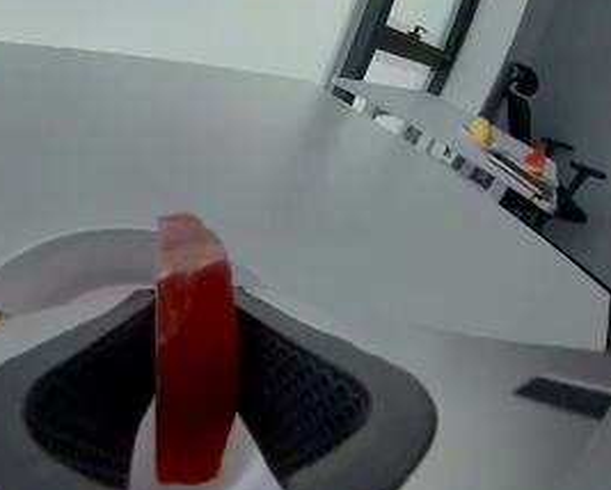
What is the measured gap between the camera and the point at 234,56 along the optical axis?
892 mm

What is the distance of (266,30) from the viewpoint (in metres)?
0.90

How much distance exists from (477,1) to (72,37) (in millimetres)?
1996

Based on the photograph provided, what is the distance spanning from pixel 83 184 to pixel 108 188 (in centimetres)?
2.0

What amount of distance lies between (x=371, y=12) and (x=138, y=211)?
127.2 centimetres

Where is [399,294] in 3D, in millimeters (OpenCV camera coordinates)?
(75, 41, 302)

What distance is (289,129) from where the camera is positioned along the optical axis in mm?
447

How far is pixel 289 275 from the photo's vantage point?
261mm

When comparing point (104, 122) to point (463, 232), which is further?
point (463, 232)

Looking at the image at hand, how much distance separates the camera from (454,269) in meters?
0.36

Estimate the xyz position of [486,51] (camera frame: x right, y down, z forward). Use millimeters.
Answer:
(1044, -942, 1691)

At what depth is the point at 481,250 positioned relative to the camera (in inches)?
16.46

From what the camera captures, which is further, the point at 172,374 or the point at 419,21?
the point at 419,21

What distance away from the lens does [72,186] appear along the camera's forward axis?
211mm

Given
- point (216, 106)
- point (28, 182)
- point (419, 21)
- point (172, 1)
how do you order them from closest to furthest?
1. point (28, 182)
2. point (216, 106)
3. point (172, 1)
4. point (419, 21)

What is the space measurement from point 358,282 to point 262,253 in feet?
0.26

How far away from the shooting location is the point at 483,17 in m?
1.61

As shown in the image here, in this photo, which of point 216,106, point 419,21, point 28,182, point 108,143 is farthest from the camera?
point 419,21

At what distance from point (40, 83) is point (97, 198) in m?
0.19

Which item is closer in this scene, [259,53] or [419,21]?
[259,53]

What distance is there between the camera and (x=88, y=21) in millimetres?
535

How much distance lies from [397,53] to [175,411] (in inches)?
64.19

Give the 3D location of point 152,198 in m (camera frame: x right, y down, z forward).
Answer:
(-0.115, -0.031, 0.246)
